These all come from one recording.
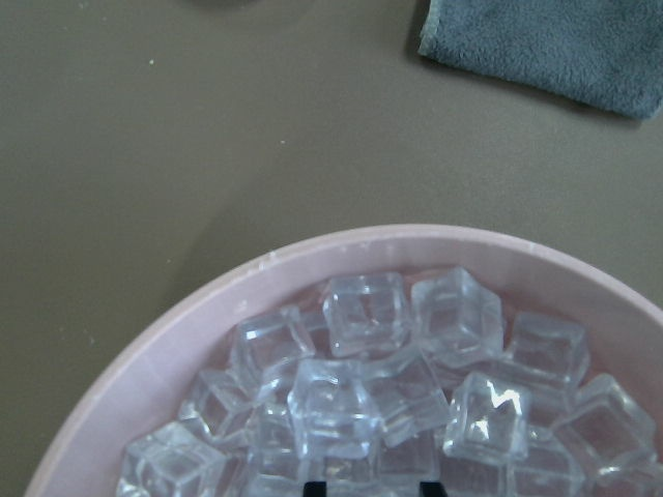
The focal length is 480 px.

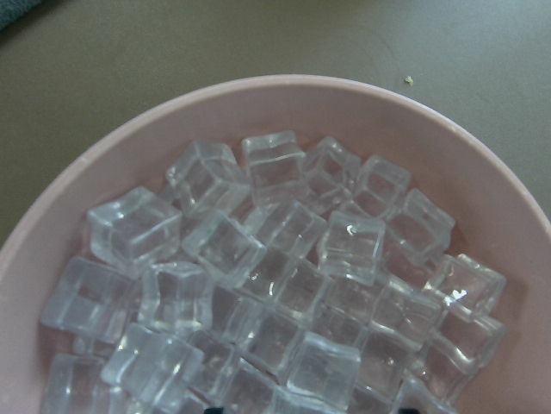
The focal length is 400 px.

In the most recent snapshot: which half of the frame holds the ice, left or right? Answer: left
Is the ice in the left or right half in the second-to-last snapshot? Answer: right
